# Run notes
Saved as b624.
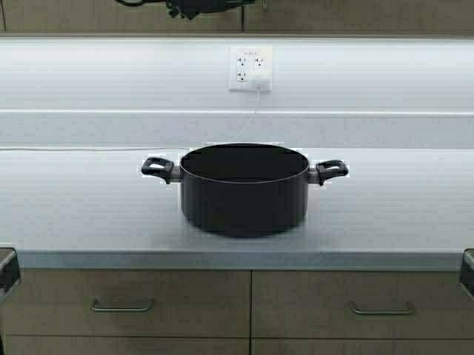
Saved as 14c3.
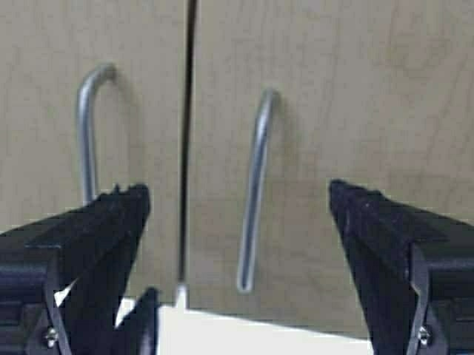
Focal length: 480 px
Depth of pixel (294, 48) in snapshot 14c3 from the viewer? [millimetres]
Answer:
around 200 mm
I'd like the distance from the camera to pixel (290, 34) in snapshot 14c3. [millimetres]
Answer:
around 197 mm
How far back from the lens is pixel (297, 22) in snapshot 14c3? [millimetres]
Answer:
around 194 mm
